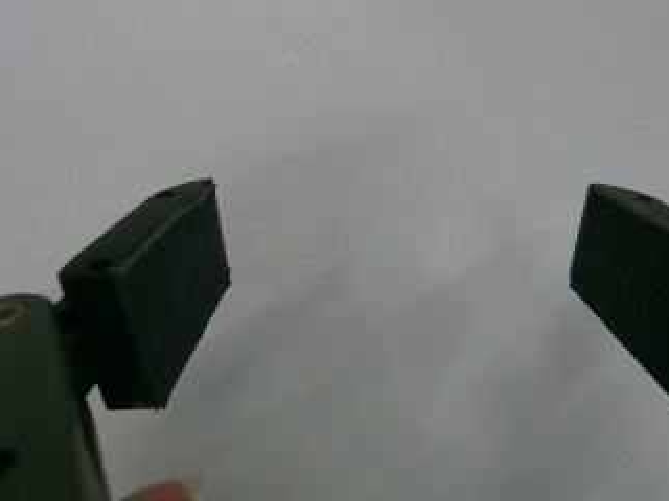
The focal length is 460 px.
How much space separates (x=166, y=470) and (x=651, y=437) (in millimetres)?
117

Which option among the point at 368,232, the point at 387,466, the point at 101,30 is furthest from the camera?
the point at 101,30

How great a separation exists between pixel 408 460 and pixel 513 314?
0.047m

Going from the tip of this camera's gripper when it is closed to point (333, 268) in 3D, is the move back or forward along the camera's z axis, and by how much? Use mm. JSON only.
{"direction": "forward", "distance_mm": 23}

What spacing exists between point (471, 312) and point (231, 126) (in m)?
0.099

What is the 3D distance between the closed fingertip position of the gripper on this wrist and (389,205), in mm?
33

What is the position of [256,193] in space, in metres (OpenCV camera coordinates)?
(-0.024, -0.018, 0.143)

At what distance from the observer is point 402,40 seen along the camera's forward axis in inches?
6.76

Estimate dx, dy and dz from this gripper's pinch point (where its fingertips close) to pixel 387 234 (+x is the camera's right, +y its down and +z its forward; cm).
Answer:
(0.2, 0.0, 2.7)

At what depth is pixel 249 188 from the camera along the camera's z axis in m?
0.144

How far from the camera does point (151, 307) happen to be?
0.076m

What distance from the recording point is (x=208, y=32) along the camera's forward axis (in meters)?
0.178

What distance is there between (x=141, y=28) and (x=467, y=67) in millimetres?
125

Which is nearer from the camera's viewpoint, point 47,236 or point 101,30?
point 47,236

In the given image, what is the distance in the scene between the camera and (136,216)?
85 millimetres

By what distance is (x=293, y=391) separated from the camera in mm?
115

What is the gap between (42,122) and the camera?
0.161 m

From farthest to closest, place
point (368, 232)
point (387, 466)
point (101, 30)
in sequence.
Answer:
1. point (101, 30)
2. point (368, 232)
3. point (387, 466)

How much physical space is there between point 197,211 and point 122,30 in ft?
0.428

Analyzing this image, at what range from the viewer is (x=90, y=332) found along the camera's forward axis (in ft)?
0.236

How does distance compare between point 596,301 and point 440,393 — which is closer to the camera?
point 596,301

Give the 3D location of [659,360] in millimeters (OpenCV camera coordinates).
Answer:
(56, 19, 74)

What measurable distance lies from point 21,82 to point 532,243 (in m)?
0.182

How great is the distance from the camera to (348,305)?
125 mm

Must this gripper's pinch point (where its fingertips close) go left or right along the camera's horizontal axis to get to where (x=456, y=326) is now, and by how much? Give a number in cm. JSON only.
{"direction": "right", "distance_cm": 1.9}

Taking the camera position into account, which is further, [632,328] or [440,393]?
[440,393]

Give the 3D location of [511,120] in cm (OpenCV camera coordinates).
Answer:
(6.1, -4.5, 15.2)
